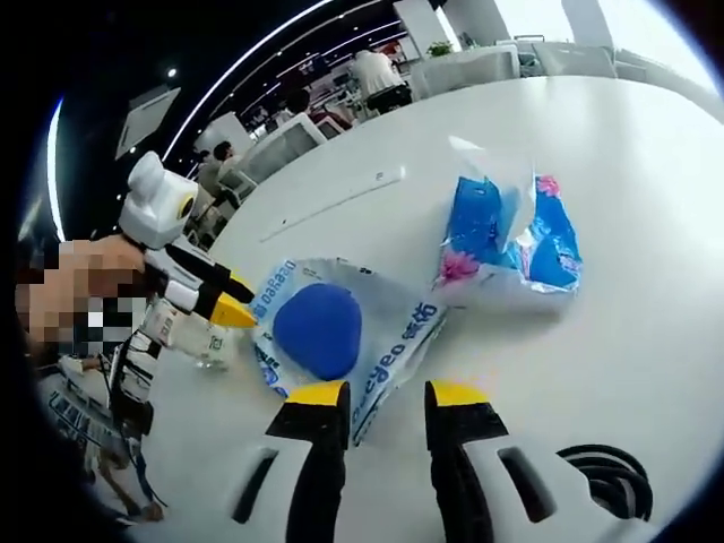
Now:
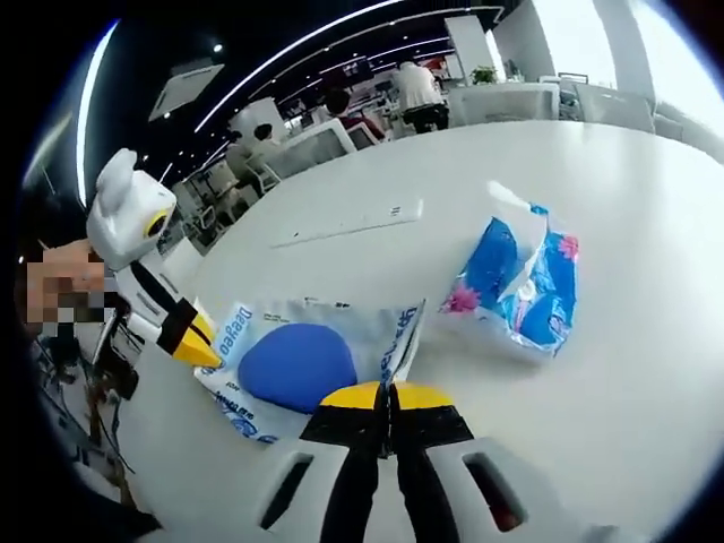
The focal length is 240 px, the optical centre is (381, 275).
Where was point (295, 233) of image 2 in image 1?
[283, 221]
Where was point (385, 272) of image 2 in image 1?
[381, 227]
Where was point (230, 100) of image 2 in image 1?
[192, 121]
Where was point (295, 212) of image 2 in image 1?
[279, 205]
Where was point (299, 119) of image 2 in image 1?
[263, 127]
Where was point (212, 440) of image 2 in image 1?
[234, 442]
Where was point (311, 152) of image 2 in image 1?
[281, 153]
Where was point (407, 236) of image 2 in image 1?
[396, 194]
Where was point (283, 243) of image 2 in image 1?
[273, 233]
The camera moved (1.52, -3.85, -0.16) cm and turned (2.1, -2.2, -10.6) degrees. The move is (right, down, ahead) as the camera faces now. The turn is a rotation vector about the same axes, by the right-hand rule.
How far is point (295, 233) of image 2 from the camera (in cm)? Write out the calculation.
In image 1: (283, 221)
Lens distortion: too large to triangulate
Depth by eye ≈ 45.1 cm
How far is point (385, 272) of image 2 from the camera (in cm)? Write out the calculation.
In image 1: (381, 227)
Lens distortion: small
With the camera's turn undone = (381, 227) rotated by (-2.1, 2.2, 10.6) degrees = (398, 238)
Disparity in y = 238 - 272 = -34 px
Pixels from centre = 238 - 275 = -37 px
Depth = (focal length · move down - pixels from centre · move ahead) / disparity = (240 · (-3.85) - (-37) · (-0.16)) / (-34) = (-924 - 5.92) / (-34) = -929.92 / (-34) = 27.4 cm
